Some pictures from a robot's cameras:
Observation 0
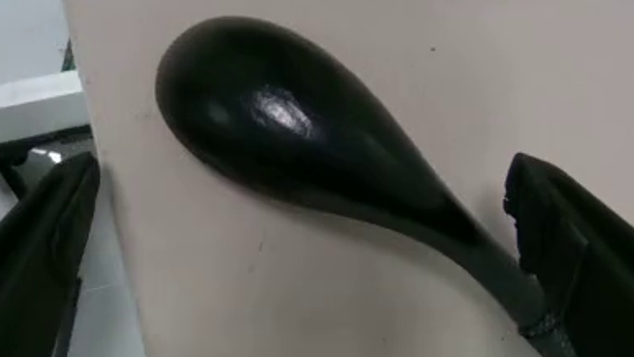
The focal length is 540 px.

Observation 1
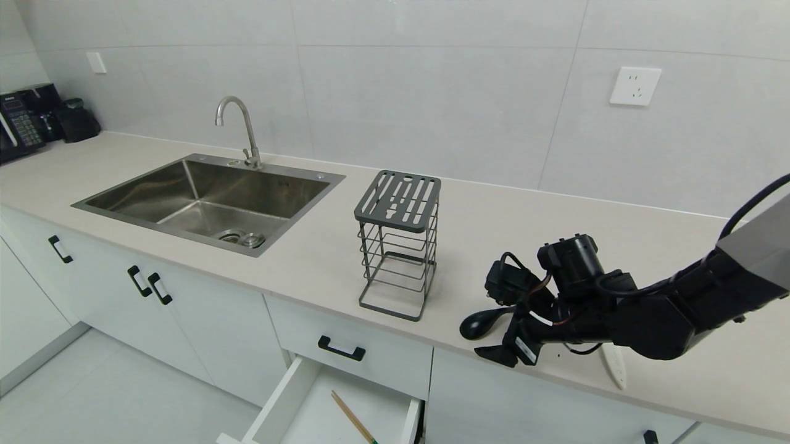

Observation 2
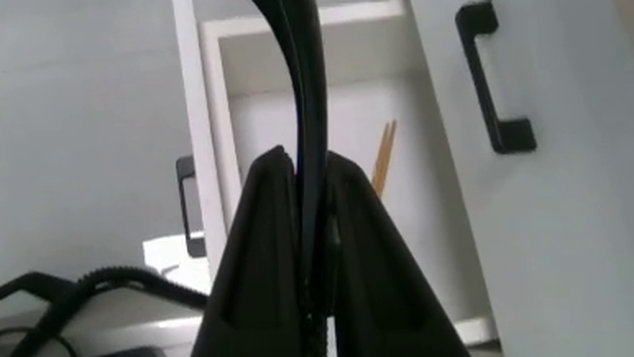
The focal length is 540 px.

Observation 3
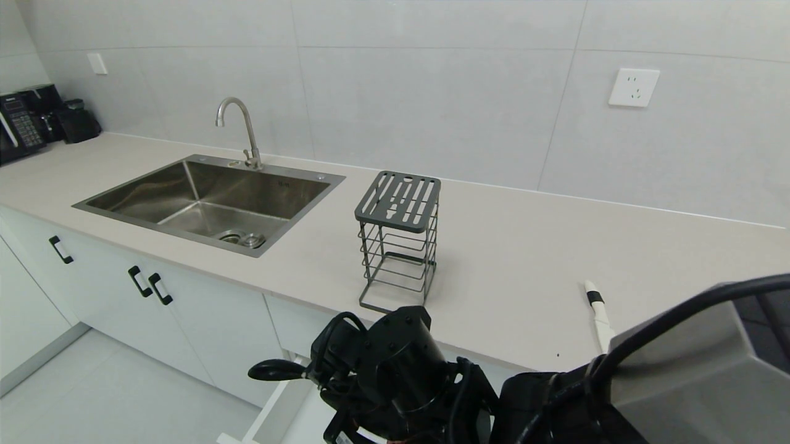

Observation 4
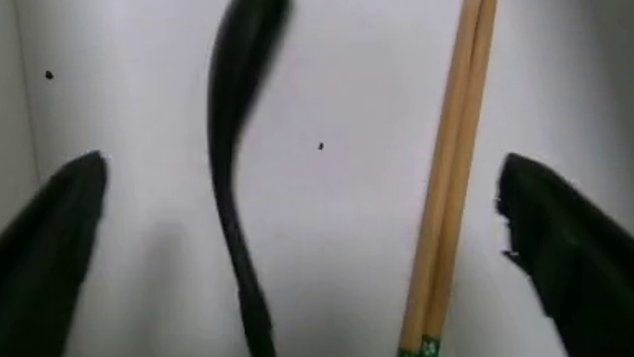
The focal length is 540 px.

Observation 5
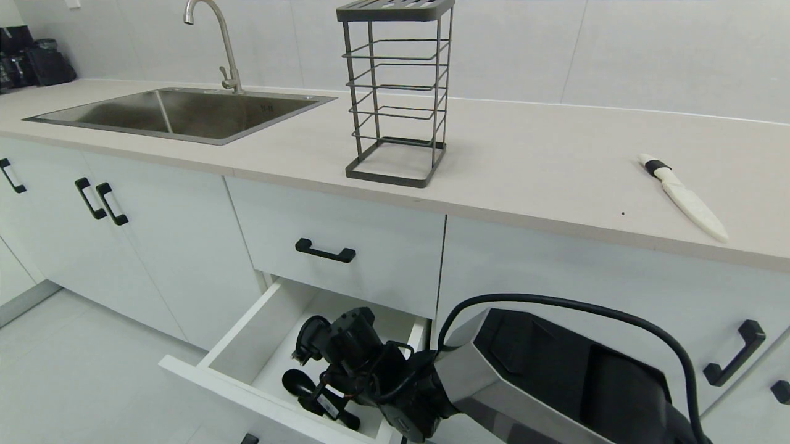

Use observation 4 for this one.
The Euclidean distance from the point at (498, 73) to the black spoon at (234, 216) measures 104 mm.
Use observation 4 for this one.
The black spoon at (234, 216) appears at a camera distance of 177 mm.
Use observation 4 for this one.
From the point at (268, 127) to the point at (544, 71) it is 99 mm.
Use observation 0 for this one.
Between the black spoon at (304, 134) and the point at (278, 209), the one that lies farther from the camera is the point at (278, 209).
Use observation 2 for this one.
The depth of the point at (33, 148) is 935 mm.
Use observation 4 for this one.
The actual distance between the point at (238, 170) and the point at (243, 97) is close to 24 mm.
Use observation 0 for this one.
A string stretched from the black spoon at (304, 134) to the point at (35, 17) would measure 485 mm.
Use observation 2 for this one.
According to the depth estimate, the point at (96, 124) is 949 mm from the camera.
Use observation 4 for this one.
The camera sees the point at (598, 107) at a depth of 197 mm.
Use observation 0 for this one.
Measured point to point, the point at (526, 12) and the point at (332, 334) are 105 mm apart.
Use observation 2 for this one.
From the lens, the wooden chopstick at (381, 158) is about 593 mm away.
